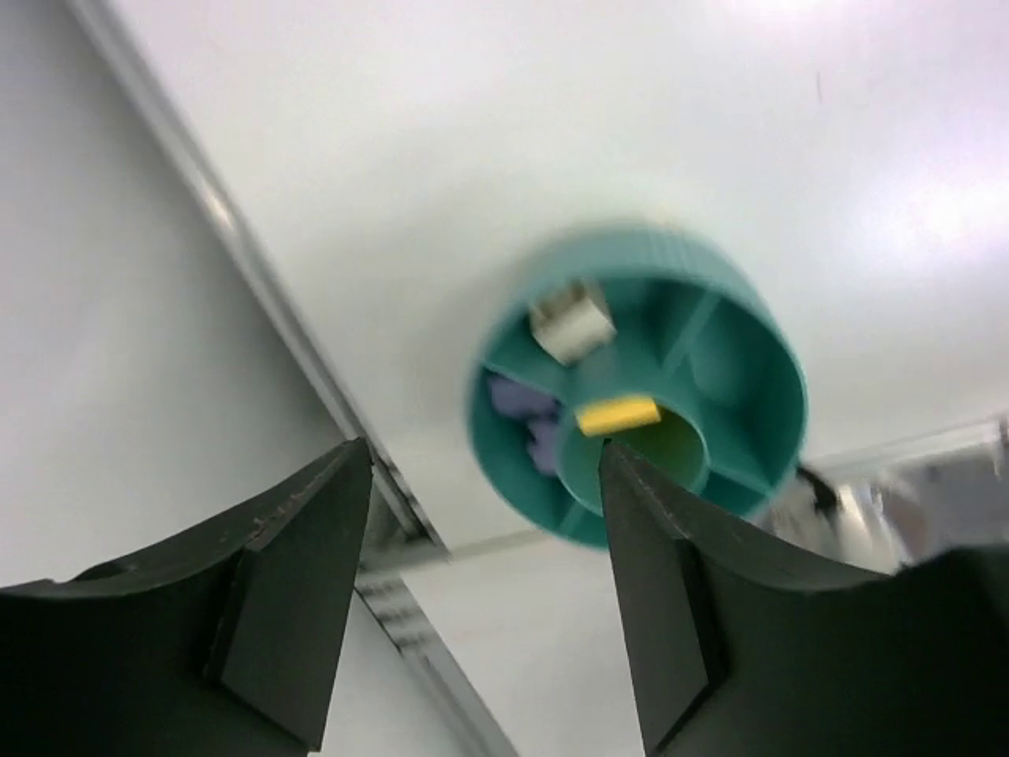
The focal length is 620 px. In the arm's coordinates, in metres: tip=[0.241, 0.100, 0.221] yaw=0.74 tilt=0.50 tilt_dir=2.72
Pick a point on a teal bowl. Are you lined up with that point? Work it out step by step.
Teal bowl: pixel (737, 358)
Spot straight below the gripper: (564, 289)
Offset right in the image ≈ 0.087 m
Offset up in the image ≈ -0.043 m
Image right, in the arm's axes = (cos(yaw), sin(yaw)) = (cos(0.74), sin(0.74)) = (0.738, 0.674)
Image up, in the arm's axes = (-sin(yaw), cos(yaw)) = (-0.674, 0.738)
Move = offset right × image right + offset up × image up = 0.087 × (0.738, 0.674) + (-0.043) × (-0.674, 0.738) = (0.093, 0.027) m
Target = tip + move = (0.241, 0.100) + (0.093, 0.027) = (0.334, 0.127) m
Distance to move = √(0.093² + 0.027²) = 0.097 m
Lined up (within 0.02 m)? 0.097 ≥ 0.02, so no
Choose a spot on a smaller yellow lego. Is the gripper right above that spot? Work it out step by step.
Smaller yellow lego: pixel (632, 410)
Spot straight below the gripper: (564, 289)
Offset right in the image ≈ 0.035 m
Offset up in the image ≈ -0.032 m
Image right, in the arm's axes = (cos(yaw), sin(yaw)) = (cos(0.74), sin(0.74)) = (0.738, 0.674)
Image up, in the arm's axes = (-sin(yaw), cos(yaw)) = (-0.674, 0.738)
Move = offset right × image right + offset up × image up = 0.035 × (0.738, 0.674) + (-0.032) × (-0.674, 0.738) = (0.047, 0.000) m
Target = tip + move = (0.241, 0.100) + (0.047, 0.000) = (0.288, 0.100) m
Distance to move = √(0.047² + 0.000²) = 0.047 m
Lined up (within 0.02 m)? 0.047 ≥ 0.02, so no
